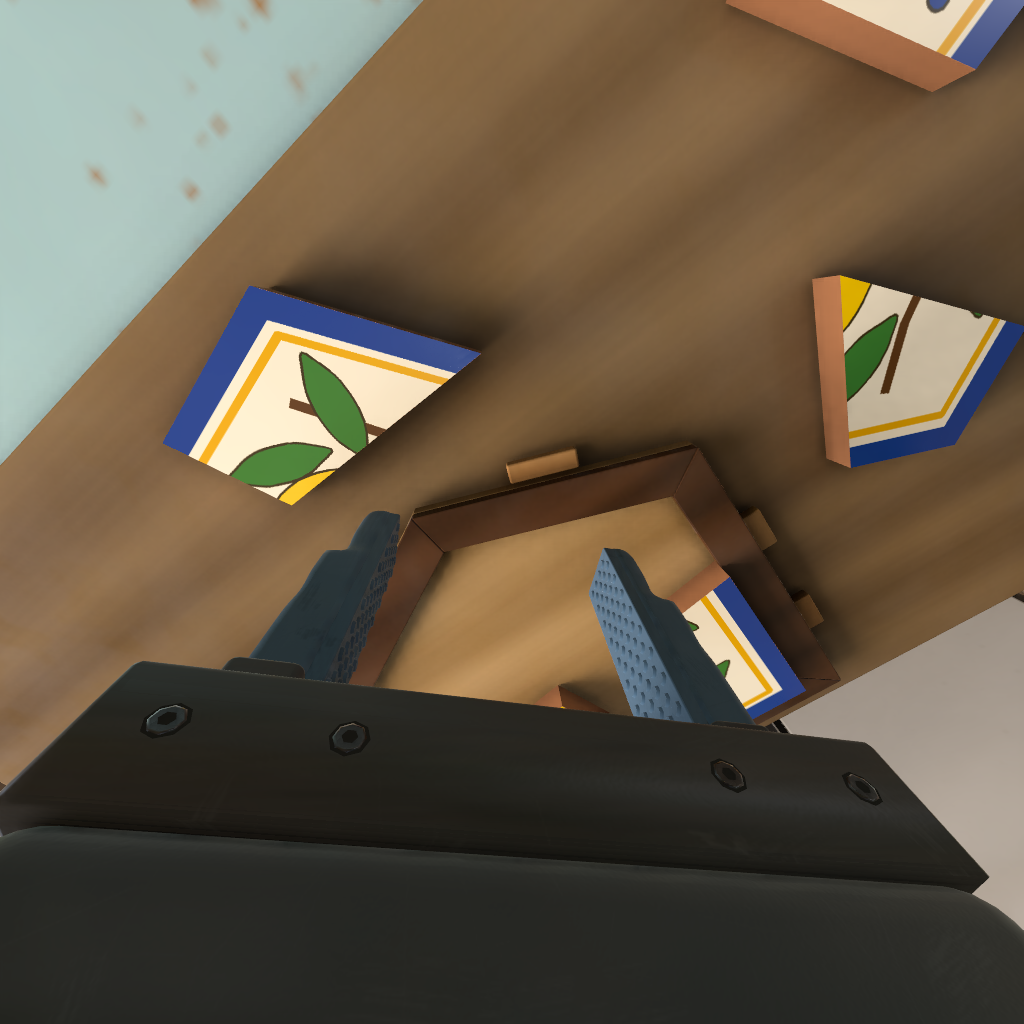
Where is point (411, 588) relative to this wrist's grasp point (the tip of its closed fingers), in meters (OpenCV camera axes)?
(-0.038, 0.017, 0.030)

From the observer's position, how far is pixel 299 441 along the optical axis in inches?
6.04

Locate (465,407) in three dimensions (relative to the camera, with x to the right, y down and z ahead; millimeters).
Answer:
(-18, -39, 165)

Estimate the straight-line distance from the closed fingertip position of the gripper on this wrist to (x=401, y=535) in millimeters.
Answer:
54

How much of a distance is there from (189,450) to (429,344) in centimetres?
9.3

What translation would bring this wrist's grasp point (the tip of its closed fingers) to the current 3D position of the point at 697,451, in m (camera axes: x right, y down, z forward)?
(0.074, -0.038, 0.013)

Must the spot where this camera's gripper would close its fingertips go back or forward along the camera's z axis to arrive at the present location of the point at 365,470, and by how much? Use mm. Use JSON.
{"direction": "forward", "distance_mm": 20}

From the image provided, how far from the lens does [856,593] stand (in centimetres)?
20.9

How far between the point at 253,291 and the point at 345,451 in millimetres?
55

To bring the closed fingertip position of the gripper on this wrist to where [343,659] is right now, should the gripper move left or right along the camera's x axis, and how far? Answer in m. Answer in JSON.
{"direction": "left", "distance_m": 0.031}

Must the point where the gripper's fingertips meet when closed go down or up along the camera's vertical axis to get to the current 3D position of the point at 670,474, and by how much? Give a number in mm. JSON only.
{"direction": "up", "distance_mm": 30}

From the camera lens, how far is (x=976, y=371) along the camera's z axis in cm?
15.6

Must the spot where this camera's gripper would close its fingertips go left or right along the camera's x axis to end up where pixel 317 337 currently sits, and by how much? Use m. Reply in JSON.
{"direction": "left", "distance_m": 0.058}

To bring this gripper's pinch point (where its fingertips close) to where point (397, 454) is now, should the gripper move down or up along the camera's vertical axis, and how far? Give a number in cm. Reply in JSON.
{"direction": "up", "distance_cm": 3.8}

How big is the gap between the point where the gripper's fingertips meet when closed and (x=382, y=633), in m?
0.075

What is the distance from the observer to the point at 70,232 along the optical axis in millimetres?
144

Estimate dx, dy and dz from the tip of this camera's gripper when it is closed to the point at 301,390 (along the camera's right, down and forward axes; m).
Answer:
(-0.066, -0.056, -0.005)

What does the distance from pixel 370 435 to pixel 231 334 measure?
2.03 inches

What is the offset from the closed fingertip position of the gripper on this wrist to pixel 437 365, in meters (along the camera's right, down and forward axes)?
(-0.020, -0.064, -0.006)

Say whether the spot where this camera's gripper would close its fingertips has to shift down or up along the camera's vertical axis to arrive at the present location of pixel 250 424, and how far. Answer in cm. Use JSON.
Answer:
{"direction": "up", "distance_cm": 4.5}
